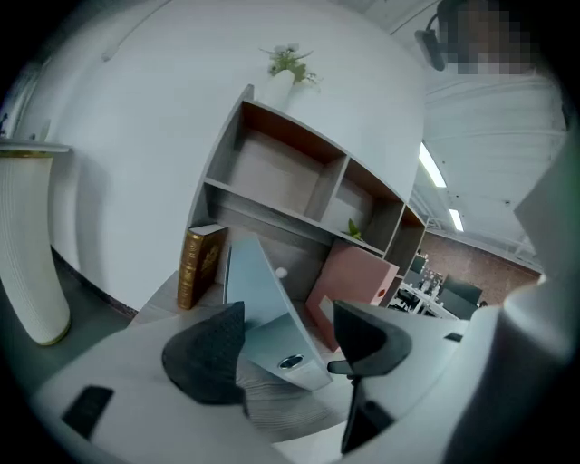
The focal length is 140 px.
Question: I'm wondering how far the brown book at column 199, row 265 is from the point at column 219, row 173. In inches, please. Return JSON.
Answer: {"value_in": 10.0}

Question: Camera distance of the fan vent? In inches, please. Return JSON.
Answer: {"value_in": null}

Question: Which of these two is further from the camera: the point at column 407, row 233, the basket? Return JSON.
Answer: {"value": null}

